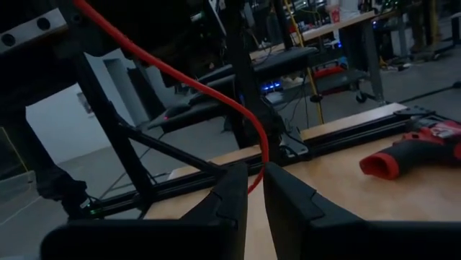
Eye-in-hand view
Prompt: Figure out the distance from the fingertips to the red-and-black power drill. No need to be exact.
Response: approx. 433 millimeters

